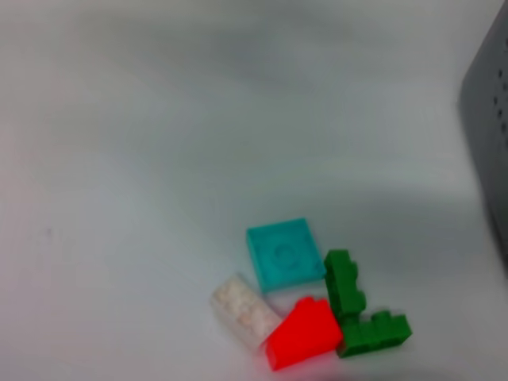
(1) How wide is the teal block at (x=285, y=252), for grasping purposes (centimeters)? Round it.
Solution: 3 cm
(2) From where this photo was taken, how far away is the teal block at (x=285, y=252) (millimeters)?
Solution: 231 mm
